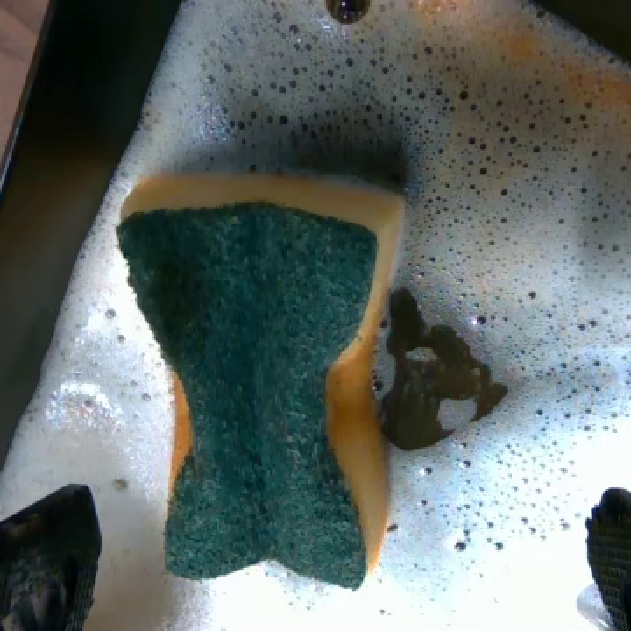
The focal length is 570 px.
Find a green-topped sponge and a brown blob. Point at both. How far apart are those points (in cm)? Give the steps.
Green-topped sponge: at (262, 395), depth ≈ 11.4 cm
Brown blob: at (432, 389), depth ≈ 14.5 cm
Difference across the image ≈ 3.9 cm
Depth difference = 14.5 - 11.4 = 3.1 cm
Total distance = √(difference across the image² + depth difference²) = √(3.9² + 3.1²) = 5.0 cm
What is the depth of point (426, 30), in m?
0.12
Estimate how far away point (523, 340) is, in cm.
13.9
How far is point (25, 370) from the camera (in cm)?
14.5
